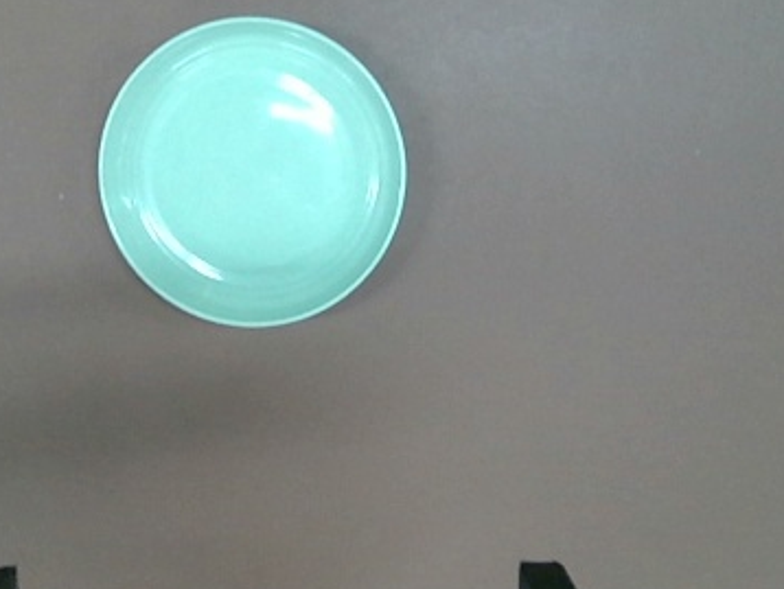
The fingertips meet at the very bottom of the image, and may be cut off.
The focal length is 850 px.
Q: which direction should the robot hand go, and how much, to face the mint green plate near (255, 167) straight on
Tell me briefly.
A: 3.1 cm left and 8.1 cm up.
Q: Along the line the hand is pointing, how far ahead of the fingertips does the mint green plate lie? Tell me briefly.
A: Still 41.3 cm.
